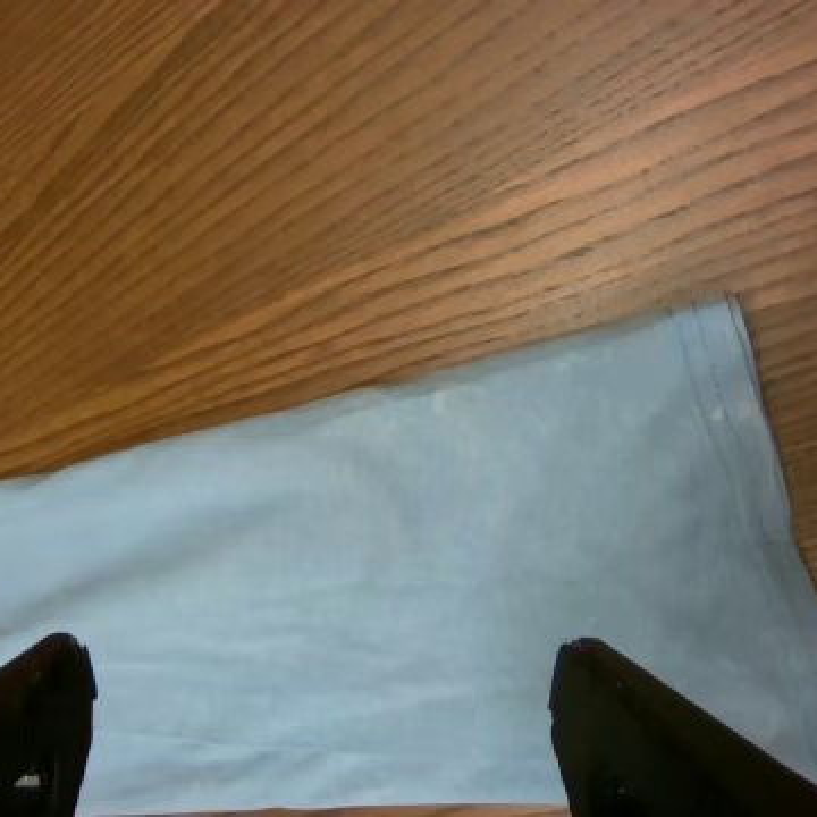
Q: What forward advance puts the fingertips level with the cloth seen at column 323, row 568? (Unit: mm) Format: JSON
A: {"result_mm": 182}
